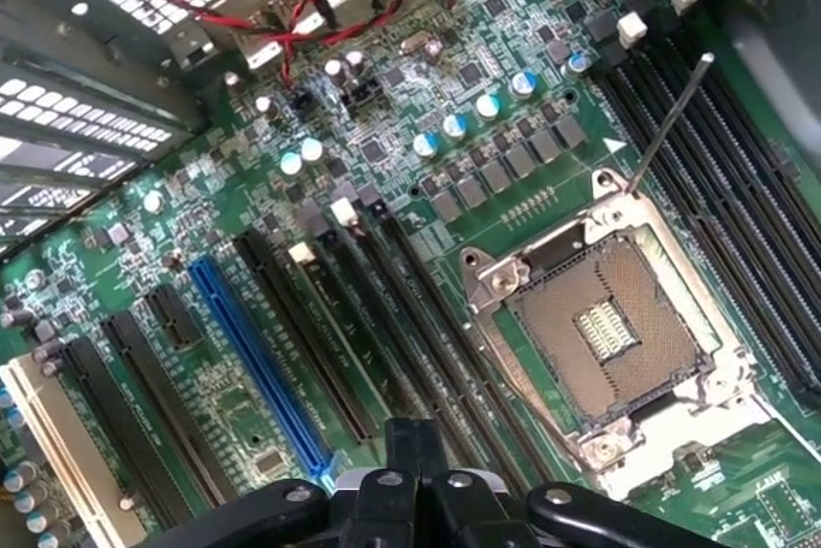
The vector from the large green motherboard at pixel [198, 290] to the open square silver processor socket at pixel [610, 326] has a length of 153 mm.
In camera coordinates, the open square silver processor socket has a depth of 204 mm.
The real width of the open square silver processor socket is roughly 79 mm.
